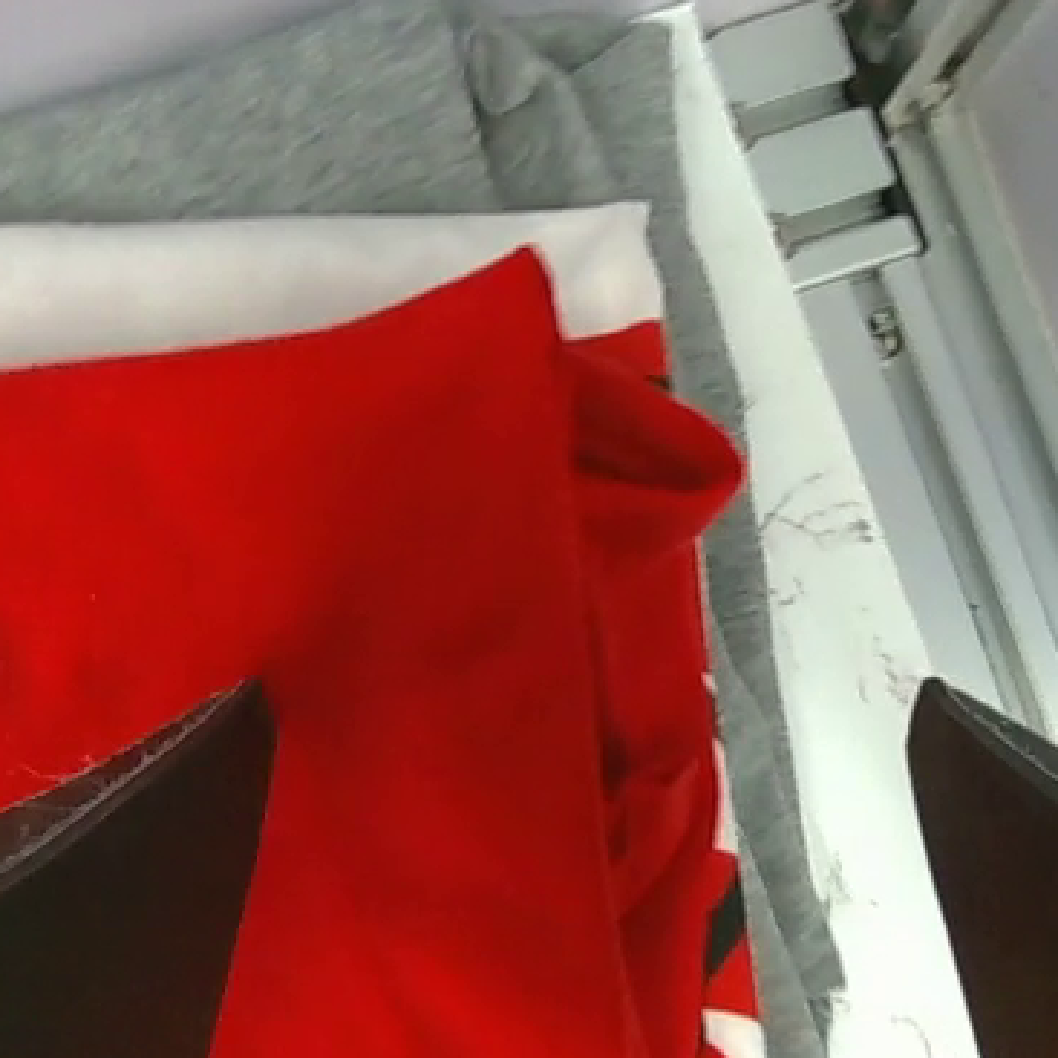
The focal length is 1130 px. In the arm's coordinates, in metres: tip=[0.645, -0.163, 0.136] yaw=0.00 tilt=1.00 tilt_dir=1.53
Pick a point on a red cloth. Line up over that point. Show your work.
Red cloth: at (419, 517)
Going straight down, the gripper lands at: (584, 718)
Gap right in the picture: about -0.025 m
Gap up in the picture: about 0.032 m
Picture right, in the arm's axes = (cos(yaw), sin(yaw)) = (cos(0.00), sin(0.00)) = (1.000, 0.000)
Picture up, in the arm's axes = (-sin(yaw), cos(yaw)) = (0.000, 1.000)
Move = gap right * picture right + gap up * picture up = -0.025 * (1.000, 0.000) + 0.032 * (0.000, 1.000) = (-0.025, 0.032) m
Target = tip + move = (0.645, -0.163) + (-0.025, 0.032) = (0.620, -0.131) m
Length of the move = sqrt((-0.025)^2 + 0.032^2) = 0.041 m
Lined up to begin with (within 0.02 m)? 0.041 >= 0.02, so no
